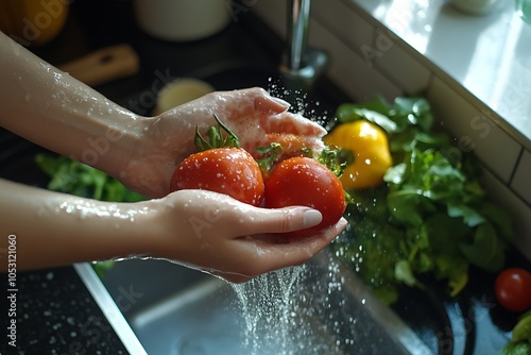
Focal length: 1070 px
Side to side, the width of the fresh herb bunch at [420, 207] is about 160 millimetres.
Side to side, the width of the yellow bell pepper at [362, 152] is about 69 millimetres.
Between the red tomato at [221, 174] and the fresh herb bunch at [420, 207], the greater distance from the camera belongs to the fresh herb bunch.
The object referred to as the red tomato at [221, 174] is roughly 74 millimetres long.
